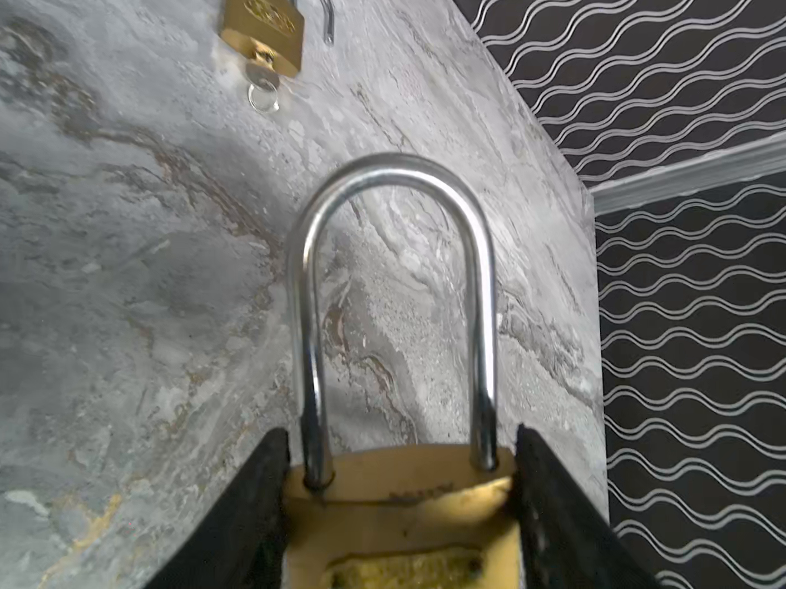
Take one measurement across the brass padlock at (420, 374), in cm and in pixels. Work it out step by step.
True size ≈ 4.2 cm
Edges: (295, 374), (495, 374)
Size in pixels = 495 − 295 = 200 px
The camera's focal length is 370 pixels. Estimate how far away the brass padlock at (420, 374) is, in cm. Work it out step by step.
Distance from the camera = focal length × true size / size in pixels = 370 × 4.2 / 200 = 7.8 cm
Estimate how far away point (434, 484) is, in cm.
7.4
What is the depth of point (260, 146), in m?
0.221
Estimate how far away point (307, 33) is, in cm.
26.2
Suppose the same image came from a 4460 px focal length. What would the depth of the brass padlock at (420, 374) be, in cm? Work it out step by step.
Distance from the camera = focal length × true size / size in pixels = 4460 × 4.2 / 200 = 93.7 cm
